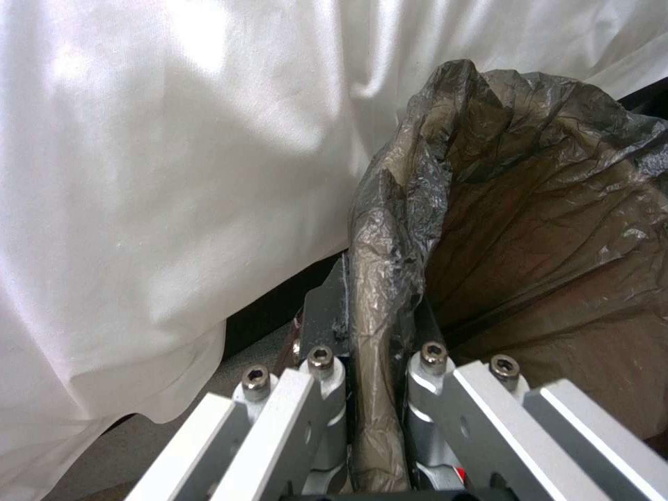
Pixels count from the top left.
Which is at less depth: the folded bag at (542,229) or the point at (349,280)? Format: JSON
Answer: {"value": "point at (349,280)"}
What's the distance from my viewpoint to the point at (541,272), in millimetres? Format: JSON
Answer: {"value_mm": 205}
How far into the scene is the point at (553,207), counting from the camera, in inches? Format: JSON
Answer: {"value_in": 7}
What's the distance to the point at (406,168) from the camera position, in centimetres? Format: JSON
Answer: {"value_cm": 13}
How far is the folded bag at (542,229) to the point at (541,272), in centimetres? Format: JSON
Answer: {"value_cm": 2}
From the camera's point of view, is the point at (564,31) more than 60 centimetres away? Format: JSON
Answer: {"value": false}
